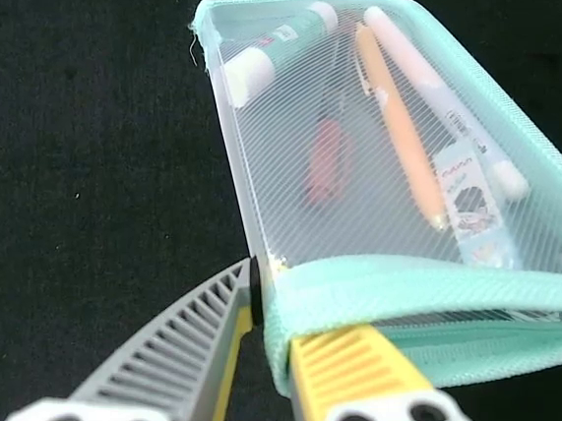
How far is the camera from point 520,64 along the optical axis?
269 millimetres

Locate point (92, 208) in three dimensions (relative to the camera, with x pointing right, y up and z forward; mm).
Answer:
(-108, 1, 258)

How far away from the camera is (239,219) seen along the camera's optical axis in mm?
253

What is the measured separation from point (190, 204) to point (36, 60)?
0.446 ft

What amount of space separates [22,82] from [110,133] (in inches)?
2.64

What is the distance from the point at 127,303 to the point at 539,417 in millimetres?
225

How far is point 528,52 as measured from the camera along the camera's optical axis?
0.270 metres

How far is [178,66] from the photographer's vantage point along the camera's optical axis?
27.6 centimetres

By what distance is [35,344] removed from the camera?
243mm

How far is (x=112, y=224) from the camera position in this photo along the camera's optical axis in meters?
0.255

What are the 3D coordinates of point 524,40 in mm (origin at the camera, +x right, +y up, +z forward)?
(151, 105, 272)

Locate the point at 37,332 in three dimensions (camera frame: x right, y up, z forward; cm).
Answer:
(-13.1, -6.6, 24.4)

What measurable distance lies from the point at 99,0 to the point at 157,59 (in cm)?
5.8

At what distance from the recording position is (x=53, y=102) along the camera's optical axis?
0.273 meters

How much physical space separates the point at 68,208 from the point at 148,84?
87mm

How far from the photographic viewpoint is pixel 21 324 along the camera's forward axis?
24.5 cm

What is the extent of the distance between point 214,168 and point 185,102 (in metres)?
0.046

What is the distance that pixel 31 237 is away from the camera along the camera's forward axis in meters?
0.255
